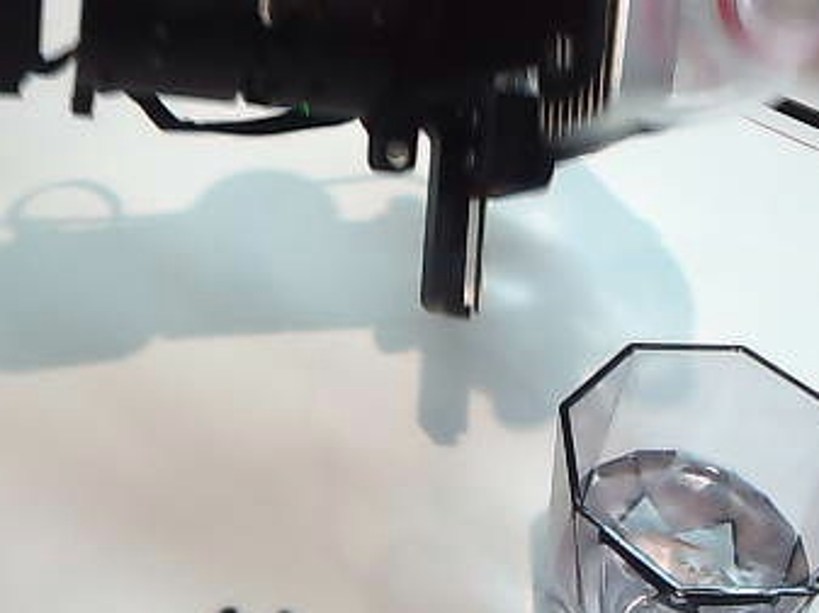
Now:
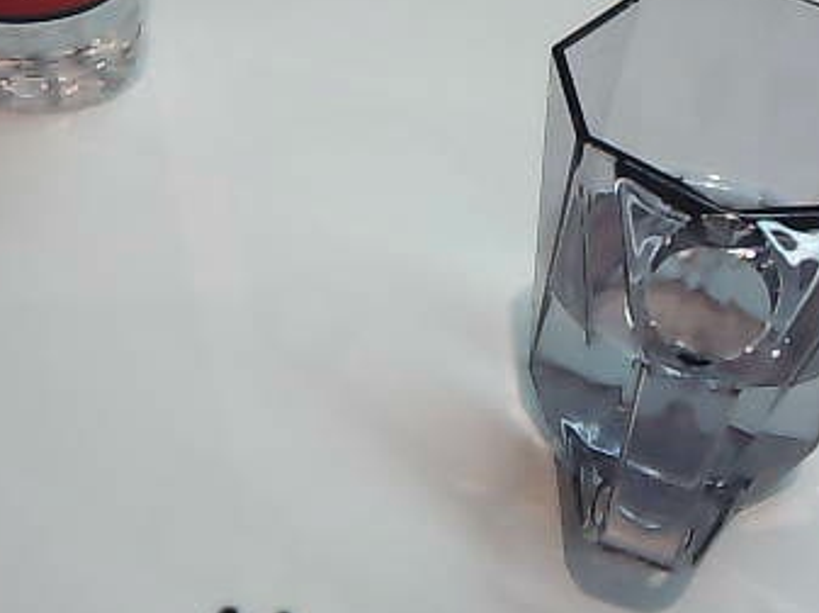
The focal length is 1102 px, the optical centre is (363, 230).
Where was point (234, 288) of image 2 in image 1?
[307, 501]
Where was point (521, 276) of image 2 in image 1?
[542, 502]
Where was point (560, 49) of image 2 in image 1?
[565, 407]
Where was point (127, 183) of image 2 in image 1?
[220, 391]
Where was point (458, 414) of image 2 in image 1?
out of view
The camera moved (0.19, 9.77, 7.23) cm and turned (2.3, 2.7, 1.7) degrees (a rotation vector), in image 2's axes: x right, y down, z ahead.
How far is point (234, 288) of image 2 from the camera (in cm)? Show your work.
Match in image 1: (307, 501)
Lens distortion: small
With the camera's turn undone = (307, 501) rotated by (-2.3, -2.7, -1.7) degrees = (263, 552)
Shift in y = 552 - 288 = 264 px
Pixels from centre = 552 - 230 = 322 px
Depth = (focal length * move down - pixels from centre * move ahead) / shift = (1102 * 9.77 - 322 * 7.23) / 264 = (10766.54 - 2328.06) / 264 = 8438.48 / 264 = 32.0 cm
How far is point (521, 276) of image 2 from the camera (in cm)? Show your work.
Match in image 1: (542, 502)
Lens distortion: small
With the camera's turn undone = (542, 502) rotated by (-2.3, -2.7, -1.7) degrees = (499, 543)
Shift in y = 543 - 276 = 267 px
Pixels from centre = 543 - 230 = 313 px
Depth = (focal length * move down - pixels from centre * move ahead) / shift = (1102 * 9.77 - 313 * 7.23) / 267 = (10766.54 - 2262.99) / 267 = 8503.55 / 267 = 31.8 cm
